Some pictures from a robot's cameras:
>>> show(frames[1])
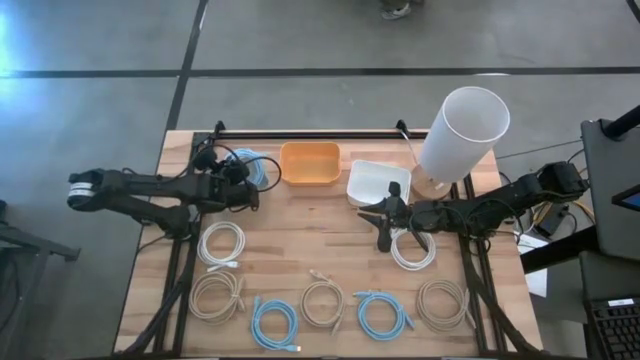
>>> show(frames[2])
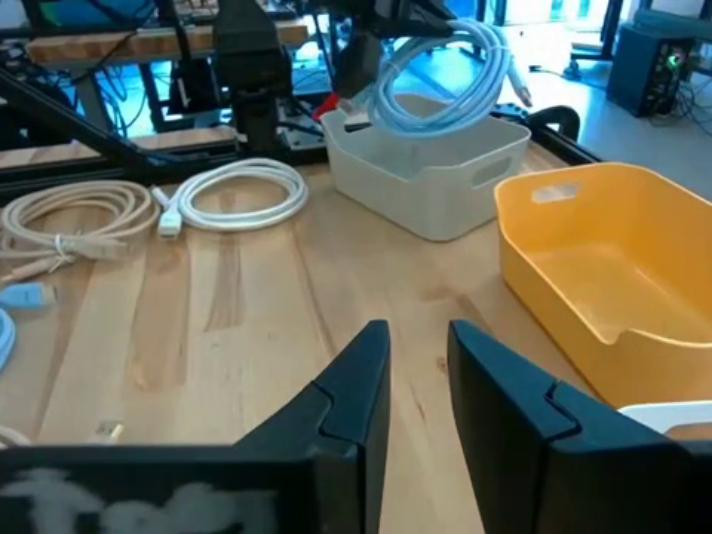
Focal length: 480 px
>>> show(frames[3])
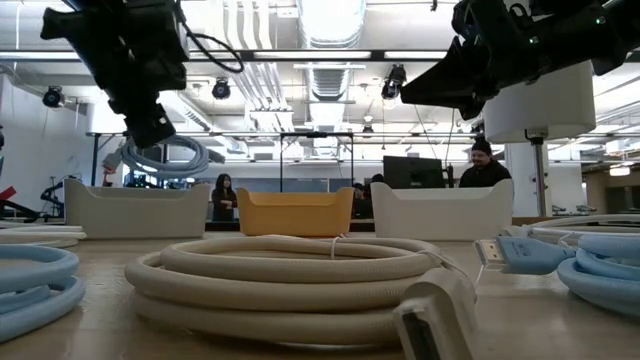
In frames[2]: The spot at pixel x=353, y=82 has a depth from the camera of 15.8 in.
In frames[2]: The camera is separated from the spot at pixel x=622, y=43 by 118.7 in.
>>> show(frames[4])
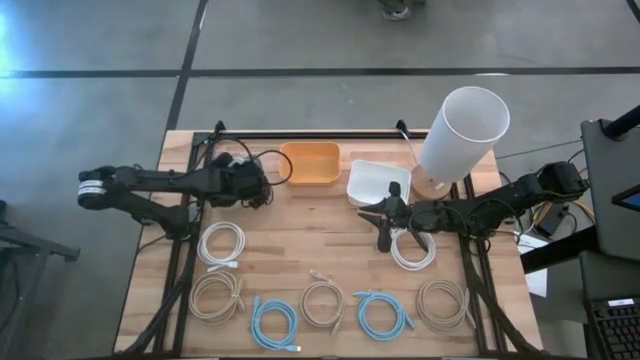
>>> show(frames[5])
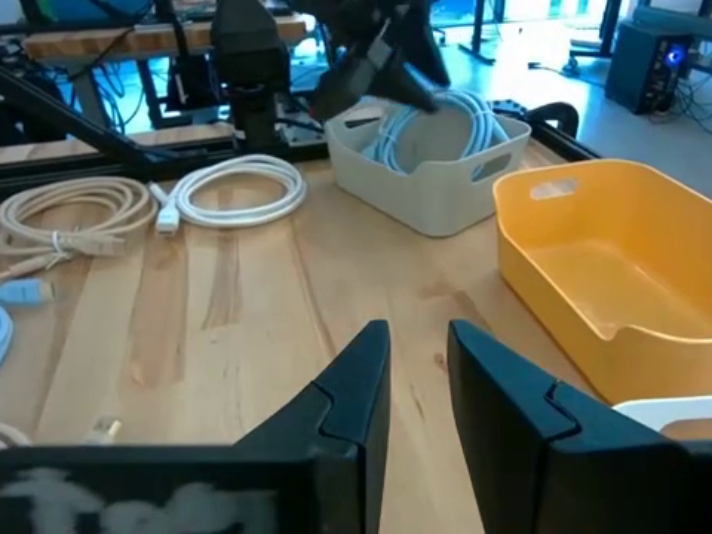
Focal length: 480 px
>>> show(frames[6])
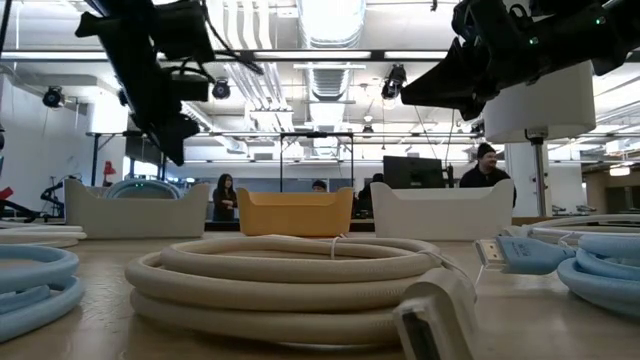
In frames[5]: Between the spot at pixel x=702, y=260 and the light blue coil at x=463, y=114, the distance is 10.7 in.
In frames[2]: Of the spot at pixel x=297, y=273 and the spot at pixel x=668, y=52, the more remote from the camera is the spot at pixel x=668, y=52.
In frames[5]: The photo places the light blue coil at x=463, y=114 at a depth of 20.1 in.
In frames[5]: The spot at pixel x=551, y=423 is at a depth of 2.5 in.
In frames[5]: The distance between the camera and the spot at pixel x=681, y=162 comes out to 96.0 in.
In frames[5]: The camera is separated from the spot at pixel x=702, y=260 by 13.4 in.
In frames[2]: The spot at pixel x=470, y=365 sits 3.4 in from the camera.
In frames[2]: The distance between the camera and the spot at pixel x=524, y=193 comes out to 15.4 in.
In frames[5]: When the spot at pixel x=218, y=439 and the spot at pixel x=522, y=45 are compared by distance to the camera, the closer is the spot at pixel x=218, y=439.
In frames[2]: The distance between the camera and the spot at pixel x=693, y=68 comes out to 113.1 in.
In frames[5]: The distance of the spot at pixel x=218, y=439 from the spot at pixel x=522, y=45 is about 184.3 in.
